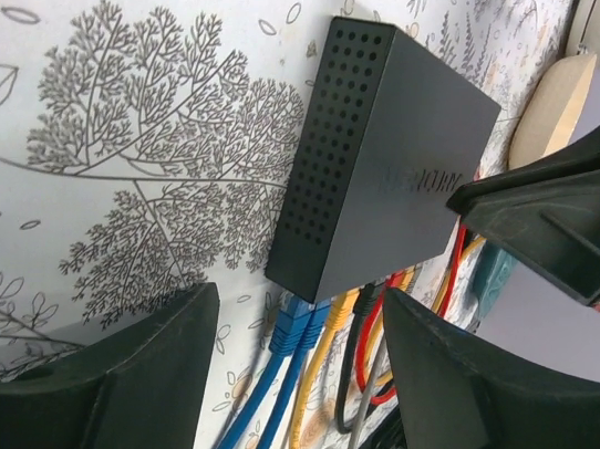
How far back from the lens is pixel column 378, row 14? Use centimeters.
approx. 17.2 cm
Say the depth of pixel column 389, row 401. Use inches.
approx. 17.8 in
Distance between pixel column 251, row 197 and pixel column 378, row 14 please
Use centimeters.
approx. 8.9 cm
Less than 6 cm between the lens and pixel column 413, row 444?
no
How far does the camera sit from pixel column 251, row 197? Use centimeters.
approx. 15.2 cm
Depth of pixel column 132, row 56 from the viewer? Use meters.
approx. 0.101 m
